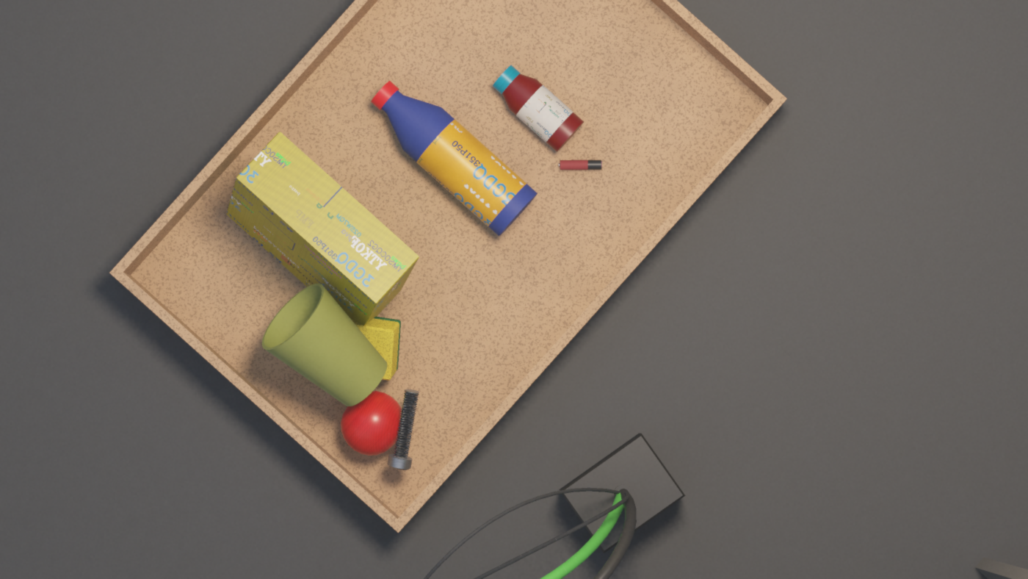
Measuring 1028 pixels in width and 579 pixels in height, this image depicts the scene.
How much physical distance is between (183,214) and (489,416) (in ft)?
1.259

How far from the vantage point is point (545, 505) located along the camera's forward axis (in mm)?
3797

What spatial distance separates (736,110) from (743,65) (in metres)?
0.082

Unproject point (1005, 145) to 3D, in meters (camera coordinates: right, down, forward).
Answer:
(0.517, -0.151, 3.810)

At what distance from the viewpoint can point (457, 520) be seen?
3796 mm

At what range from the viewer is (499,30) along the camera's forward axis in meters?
3.813

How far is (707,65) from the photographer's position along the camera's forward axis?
3811 mm

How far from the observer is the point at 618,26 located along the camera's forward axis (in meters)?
3.813

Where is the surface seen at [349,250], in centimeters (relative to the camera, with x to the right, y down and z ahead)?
(-16.4, -3.9, 362.5)

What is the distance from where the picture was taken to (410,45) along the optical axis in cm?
381.2

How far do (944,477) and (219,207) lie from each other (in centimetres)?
81.1

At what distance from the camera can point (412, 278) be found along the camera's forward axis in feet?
12.477

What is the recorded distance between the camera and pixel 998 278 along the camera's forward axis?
12.483ft

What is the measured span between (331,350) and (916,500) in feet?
2.097
